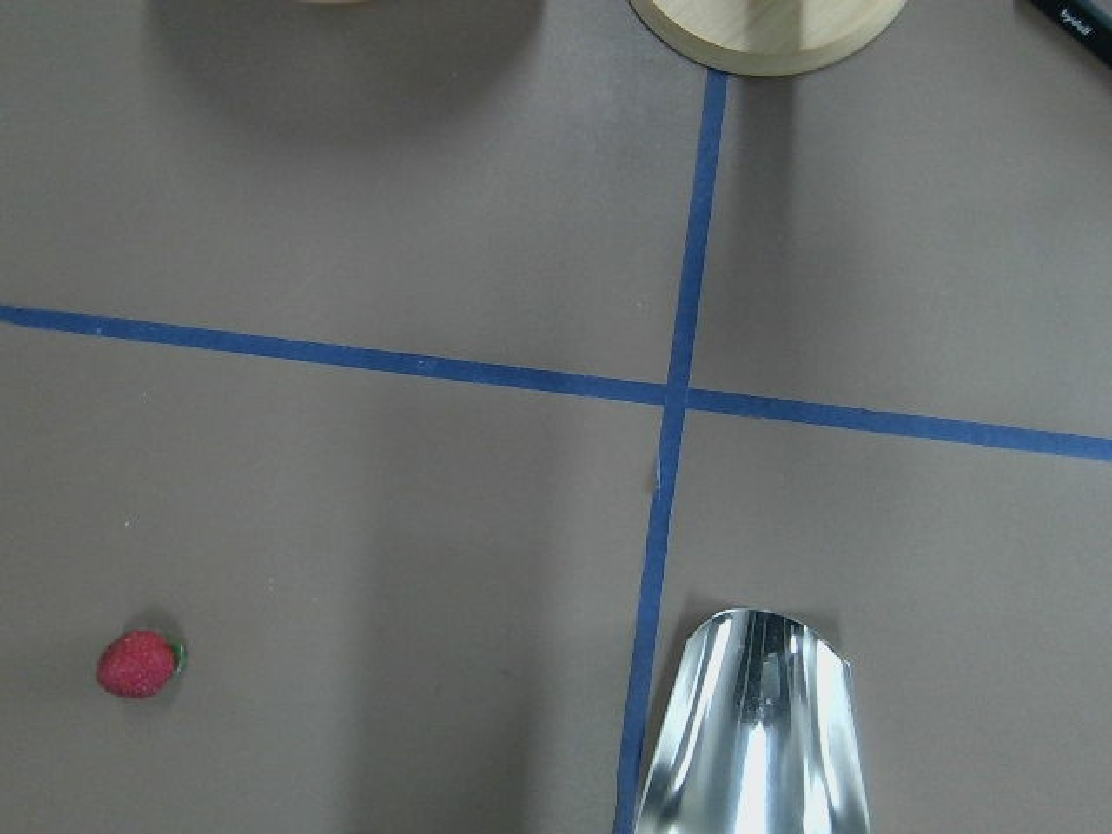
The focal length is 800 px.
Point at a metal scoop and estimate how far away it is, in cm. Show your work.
Position in the image: (754, 756)
Edges: (664, 721), (852, 721)
Size in pixels = 852 - 664 = 188 px
True size ≈ 8.1 cm
Depth = focal length · true size / size in pixels = 800 · 8.1 / 188 = 34.5 cm
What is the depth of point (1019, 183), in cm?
37.3
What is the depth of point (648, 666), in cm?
37.1
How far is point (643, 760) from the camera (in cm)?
36.9
